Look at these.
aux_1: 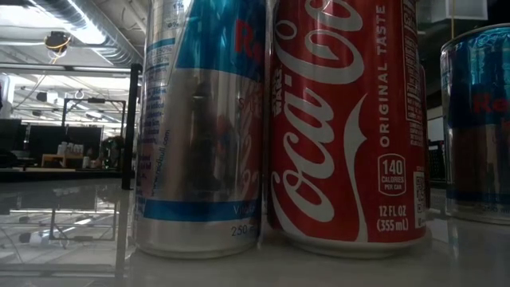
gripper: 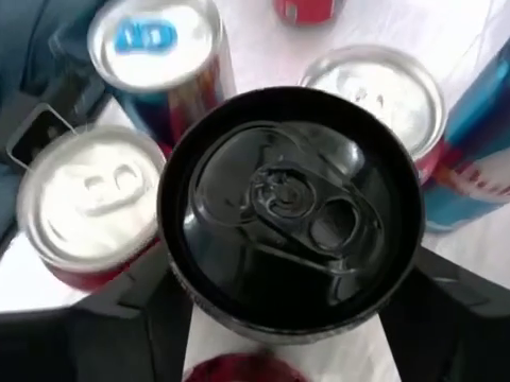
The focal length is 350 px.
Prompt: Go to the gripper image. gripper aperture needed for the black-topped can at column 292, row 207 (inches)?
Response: 2.3 in

